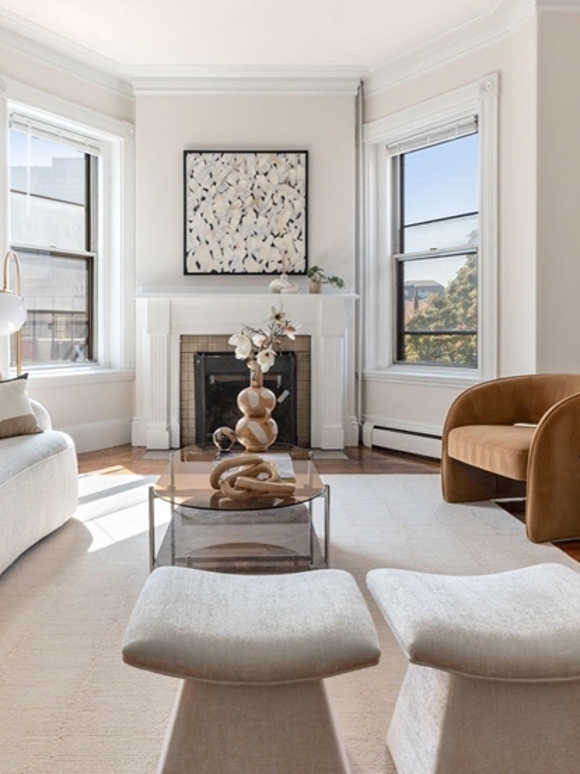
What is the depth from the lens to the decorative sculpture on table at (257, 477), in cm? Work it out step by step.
Edge pixels: (211, 487), (294, 482)
Real span across the line of sight ≈ 30.4 cm
Span in pixels = √((294 − 211)² + (487 − 482)²) = 83 px
Focal length ≈ 690 px
Distance from the camera = focal length × real span / span in pixels = 690 × 30.4 / 83 = 252.7 cm
